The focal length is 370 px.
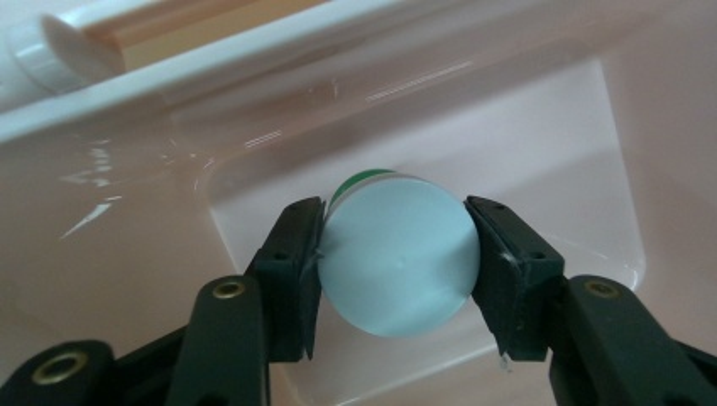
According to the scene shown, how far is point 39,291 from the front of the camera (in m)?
0.17

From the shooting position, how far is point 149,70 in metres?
0.05

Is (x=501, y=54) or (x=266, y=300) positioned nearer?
(x=266, y=300)

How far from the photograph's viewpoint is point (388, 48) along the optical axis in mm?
168

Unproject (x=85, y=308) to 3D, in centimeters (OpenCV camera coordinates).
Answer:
(-13.4, 5.2, 17.8)

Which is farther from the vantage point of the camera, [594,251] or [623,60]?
[594,251]

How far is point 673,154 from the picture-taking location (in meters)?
0.17

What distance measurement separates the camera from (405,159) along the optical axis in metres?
0.18

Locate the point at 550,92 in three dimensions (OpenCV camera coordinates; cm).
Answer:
(9.4, -5.5, 18.0)

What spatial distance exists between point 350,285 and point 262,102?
0.11 metres

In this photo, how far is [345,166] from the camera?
0.18 meters

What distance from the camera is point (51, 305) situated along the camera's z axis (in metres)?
0.18

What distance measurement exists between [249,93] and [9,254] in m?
0.14

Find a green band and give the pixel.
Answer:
[362,176]

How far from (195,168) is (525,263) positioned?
150 mm

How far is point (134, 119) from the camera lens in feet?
0.53

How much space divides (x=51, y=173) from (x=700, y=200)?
0.952 feet

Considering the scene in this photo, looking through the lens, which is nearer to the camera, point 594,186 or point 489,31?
point 489,31
